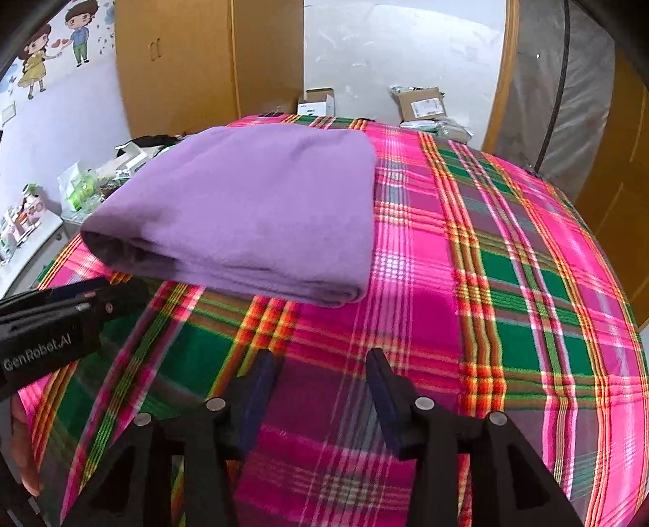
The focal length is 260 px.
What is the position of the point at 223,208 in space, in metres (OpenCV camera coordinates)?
(-0.063, -0.035, 0.149)

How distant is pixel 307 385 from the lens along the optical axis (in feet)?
0.377

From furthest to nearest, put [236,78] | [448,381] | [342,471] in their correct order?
[236,78] > [448,381] > [342,471]

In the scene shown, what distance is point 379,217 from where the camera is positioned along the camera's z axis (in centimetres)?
21.6

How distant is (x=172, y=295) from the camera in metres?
0.151

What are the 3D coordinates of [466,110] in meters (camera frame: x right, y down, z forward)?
(0.673, -0.752, 0.922)

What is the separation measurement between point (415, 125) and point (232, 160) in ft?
3.285

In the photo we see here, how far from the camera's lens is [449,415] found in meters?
0.065

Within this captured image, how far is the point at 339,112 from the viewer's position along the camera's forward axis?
119.5 cm

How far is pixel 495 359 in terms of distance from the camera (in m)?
0.123

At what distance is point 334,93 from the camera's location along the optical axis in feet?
3.692

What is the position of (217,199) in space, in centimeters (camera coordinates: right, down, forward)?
(-7.0, -4.4, 15.5)

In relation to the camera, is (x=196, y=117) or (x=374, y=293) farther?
(x=196, y=117)

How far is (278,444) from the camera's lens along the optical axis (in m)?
0.093

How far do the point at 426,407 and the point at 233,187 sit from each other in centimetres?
16.9

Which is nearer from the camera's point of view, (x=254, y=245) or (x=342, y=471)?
(x=342, y=471)

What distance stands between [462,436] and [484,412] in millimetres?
64

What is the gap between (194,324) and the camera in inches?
5.38

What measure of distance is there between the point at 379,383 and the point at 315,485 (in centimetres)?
5.7

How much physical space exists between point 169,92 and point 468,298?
123.9 cm

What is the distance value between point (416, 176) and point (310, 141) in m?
0.136

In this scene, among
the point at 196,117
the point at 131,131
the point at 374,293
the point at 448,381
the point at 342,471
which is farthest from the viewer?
the point at 131,131

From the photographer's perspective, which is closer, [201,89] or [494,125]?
[201,89]
